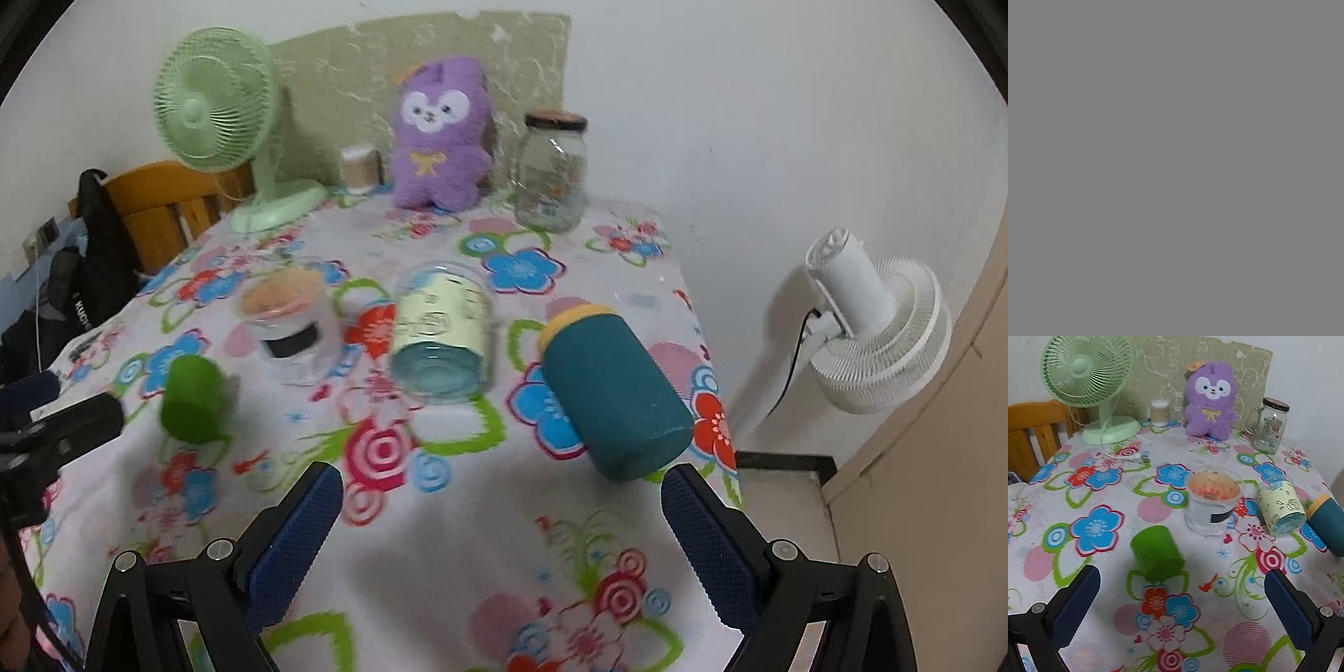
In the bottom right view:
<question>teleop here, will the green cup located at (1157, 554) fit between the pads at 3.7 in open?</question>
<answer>yes</answer>
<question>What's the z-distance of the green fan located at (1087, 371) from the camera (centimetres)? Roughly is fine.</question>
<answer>28</answer>
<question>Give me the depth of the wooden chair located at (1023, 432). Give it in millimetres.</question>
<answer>550</answer>
